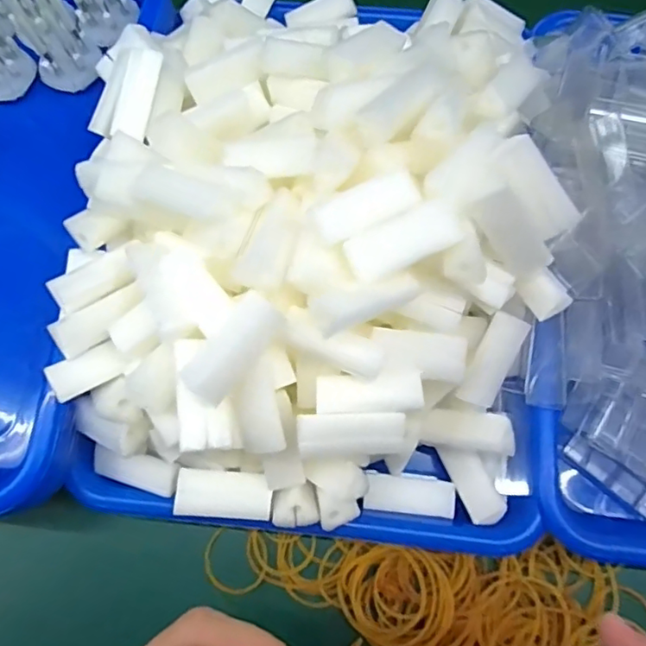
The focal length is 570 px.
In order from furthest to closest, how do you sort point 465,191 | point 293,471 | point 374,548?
point 374,548, point 293,471, point 465,191

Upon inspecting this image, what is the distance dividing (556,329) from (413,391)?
0.094 m

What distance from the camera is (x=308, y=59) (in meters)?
0.270

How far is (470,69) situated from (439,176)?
0.065 metres

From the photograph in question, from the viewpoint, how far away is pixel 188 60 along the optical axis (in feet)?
1.009

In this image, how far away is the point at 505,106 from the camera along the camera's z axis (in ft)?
0.868

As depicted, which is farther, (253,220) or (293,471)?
(293,471)

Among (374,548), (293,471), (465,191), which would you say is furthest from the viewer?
(374,548)

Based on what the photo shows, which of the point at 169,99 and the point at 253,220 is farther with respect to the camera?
the point at 169,99

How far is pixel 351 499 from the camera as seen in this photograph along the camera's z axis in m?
0.262

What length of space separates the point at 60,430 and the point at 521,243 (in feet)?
0.751

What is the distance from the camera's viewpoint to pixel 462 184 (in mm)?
231

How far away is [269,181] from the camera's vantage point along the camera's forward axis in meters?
0.246

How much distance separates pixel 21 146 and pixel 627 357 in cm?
41.9

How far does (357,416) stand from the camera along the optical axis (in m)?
0.244

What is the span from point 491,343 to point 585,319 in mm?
55

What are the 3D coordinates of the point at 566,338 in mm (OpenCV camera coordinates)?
(123, 8, 289)

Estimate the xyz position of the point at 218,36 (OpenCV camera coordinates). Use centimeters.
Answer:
(-5.9, -16.2, 31.3)

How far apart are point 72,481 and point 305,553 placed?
0.123m

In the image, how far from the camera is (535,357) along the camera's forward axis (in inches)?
11.51

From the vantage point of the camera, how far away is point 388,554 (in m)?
0.294

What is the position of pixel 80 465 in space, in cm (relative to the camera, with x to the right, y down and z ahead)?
(-12.1, 7.1, 29.0)

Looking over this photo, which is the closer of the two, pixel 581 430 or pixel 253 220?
pixel 253 220
